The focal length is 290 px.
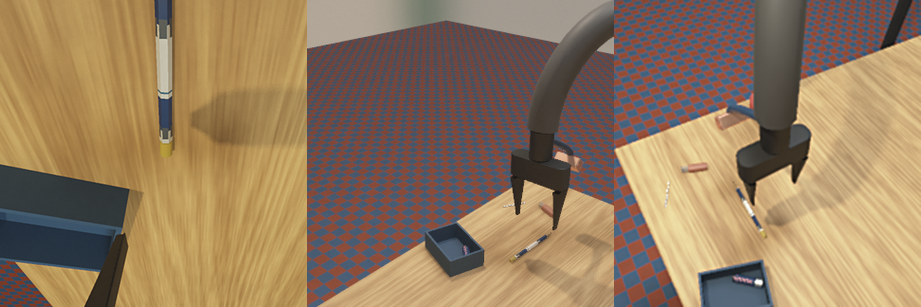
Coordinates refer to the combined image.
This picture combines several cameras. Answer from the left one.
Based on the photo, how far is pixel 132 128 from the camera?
208mm

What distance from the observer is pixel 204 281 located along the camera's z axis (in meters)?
0.363

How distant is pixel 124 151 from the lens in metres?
0.223

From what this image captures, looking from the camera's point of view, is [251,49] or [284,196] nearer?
[251,49]

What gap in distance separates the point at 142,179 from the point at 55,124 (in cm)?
7.7

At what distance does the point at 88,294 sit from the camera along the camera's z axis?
401mm

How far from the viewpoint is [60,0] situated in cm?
15.7

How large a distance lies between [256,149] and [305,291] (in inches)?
11.04

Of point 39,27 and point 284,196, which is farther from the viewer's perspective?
point 284,196

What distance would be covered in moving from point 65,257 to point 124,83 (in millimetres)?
172

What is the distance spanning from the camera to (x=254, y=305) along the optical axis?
0.408 metres

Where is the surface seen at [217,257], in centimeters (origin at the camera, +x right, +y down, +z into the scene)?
(7.2, 11.7, 32.2)

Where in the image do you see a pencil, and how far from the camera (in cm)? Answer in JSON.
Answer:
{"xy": [164, 72], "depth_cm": 16.8}

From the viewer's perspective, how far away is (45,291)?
0.399 meters

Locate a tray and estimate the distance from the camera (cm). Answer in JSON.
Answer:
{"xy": [43, 203], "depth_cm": 22.5}

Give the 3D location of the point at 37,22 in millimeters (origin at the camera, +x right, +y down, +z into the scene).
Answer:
(-60, -69, 165)

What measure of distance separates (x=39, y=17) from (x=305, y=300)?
45.2 centimetres

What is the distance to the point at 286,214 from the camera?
0.262m
